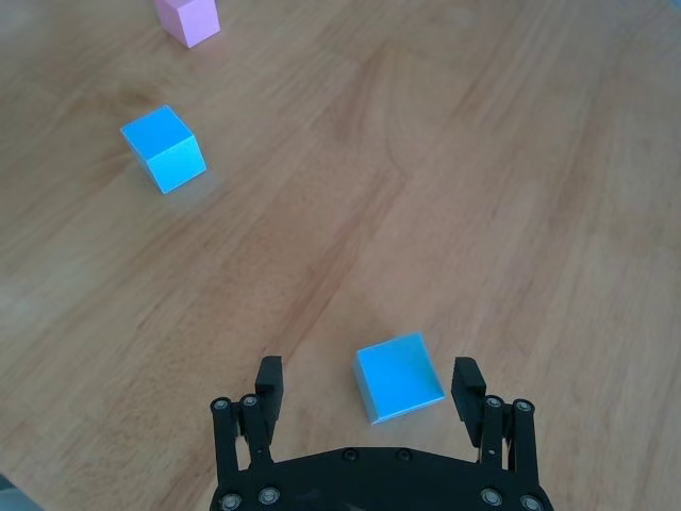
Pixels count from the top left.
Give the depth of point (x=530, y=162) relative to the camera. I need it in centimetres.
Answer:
Approx. 27.6 cm.
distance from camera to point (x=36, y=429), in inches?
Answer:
Approx. 7.4 in.
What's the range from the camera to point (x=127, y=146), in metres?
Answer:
Approx. 0.263 m.
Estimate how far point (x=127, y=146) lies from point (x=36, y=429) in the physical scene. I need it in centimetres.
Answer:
Approx. 16.6 cm.
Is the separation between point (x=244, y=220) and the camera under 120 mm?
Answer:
No.
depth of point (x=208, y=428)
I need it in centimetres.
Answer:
Approx. 19.4 cm.
